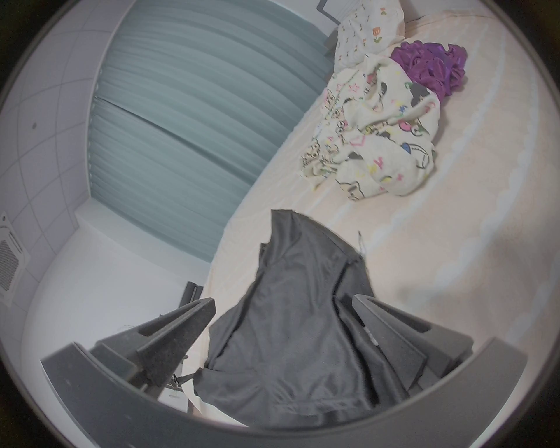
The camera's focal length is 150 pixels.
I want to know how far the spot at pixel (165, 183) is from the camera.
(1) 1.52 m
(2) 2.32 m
1
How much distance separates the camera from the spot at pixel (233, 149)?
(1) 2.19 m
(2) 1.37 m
2
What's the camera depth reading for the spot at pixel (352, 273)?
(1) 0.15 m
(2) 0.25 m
1
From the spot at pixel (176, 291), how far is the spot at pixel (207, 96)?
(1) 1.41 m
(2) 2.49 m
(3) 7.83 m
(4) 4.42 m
2
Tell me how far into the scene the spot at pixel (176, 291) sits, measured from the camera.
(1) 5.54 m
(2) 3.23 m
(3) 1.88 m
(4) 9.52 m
3
